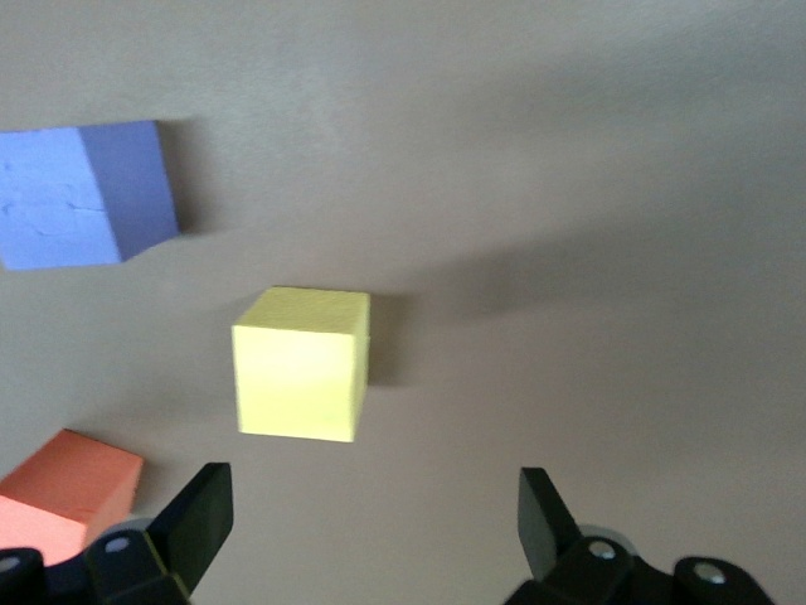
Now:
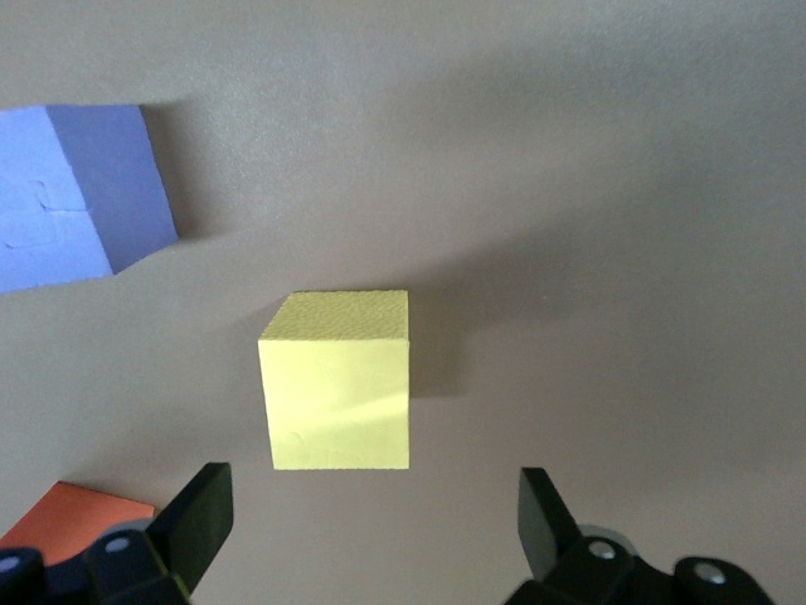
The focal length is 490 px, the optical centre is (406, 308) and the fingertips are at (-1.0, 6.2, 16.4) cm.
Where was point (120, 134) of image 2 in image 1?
[136, 146]
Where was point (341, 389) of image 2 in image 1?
[299, 372]
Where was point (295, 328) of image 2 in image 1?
[266, 317]
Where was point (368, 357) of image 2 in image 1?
[322, 347]
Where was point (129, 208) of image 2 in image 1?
[139, 208]
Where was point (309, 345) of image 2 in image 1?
[274, 333]
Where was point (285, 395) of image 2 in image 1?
[252, 372]
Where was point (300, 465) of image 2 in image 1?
[261, 431]
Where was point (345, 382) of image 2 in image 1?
[302, 366]
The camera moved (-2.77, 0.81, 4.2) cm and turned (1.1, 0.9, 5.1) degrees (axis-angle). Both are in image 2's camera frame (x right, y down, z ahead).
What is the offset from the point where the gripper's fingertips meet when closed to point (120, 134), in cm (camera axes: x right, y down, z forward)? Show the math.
Same point in image 1: (136, 146)
Lens distortion: small
With the camera's turn undone = (136, 146) rotated by (-1.1, -0.9, -5.1) degrees = (114, 180)
Parallax in y = 180 - 134 = 46 px
Pixels from centre = 180 - 308 = -128 px
Depth = (focal length * move down - pixels from centre * move ahead) / parallax = (490 * 0.81 - (-128) * 4.2) / 46 = (396.9 - (-537.6)) / 46 = 934.5 / 46 = 20.3 cm
Right of the camera ≈ -12.0 cm
Down from the camera ≈ -7.3 cm
Offset = (right, down, depth) - fingertips = (-12.0, -7.3, 20.3) - (-1.0, 6.2, 16.4) = (-11.0, -13.5, 3.9) cm
If I closed now, would that point be between the fingertips? no
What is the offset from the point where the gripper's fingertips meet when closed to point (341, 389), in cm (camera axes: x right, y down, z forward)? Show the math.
Same point in image 1: (299, 372)
Lens distortion: small
With the camera's turn undone = (299, 372) rotated by (-1.1, -0.9, -5.1) degrees = (297, 391)
Parallax in x = 297 - 341 = -44 px
Pixels from centre = 297 - 406 = -109 px
Depth = (focal length * move right - pixels from centre * move ahead) / parallax = (490 * (-2.77) - (-109) * 4.2) / (-44) = (-1357.3 - (-457.8)) / (-44) = -899.5 / (-44) = 20.4 cm
Right of the camera = (x - centre x) * depth / focal length = (341 - 406) * 20.4 / 490 = -2.7 cm
Down from the camera = (y - centre y) * depth / focal length = (389 - 308) * 20.4 / 490 = 3.4 cm
Offset = (right, down, depth) - fingertips = (-2.7, 3.4, 20.4) - (-1.0, 6.2, 16.4) = (-1.7, -2.8, 4.0) cm
If I closed now, would that point be between the fingertips? no
